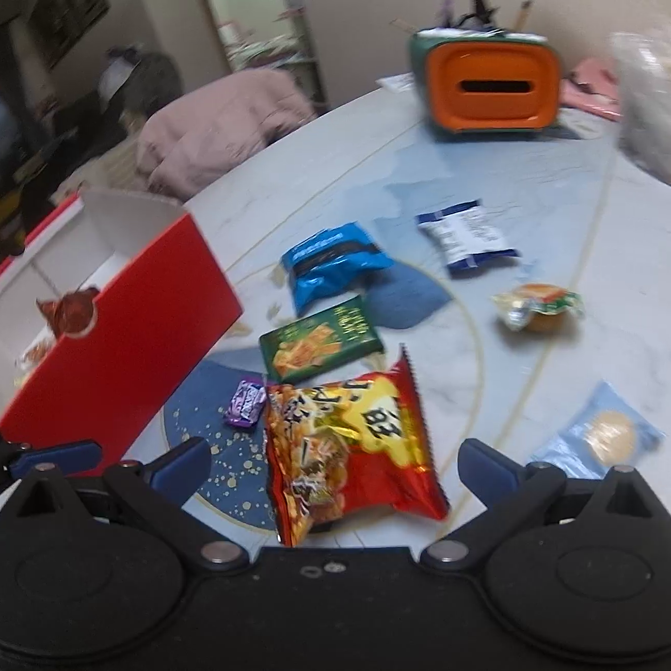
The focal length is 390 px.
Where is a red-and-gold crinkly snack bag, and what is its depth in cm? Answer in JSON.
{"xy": [348, 446], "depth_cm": 17.5}
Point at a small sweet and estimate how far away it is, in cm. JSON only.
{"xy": [540, 308], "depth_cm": 22.6}
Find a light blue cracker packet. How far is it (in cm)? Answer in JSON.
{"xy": [609, 434], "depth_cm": 18.3}
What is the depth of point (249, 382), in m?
0.271
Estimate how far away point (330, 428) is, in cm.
17.6
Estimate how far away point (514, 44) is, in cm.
30.8
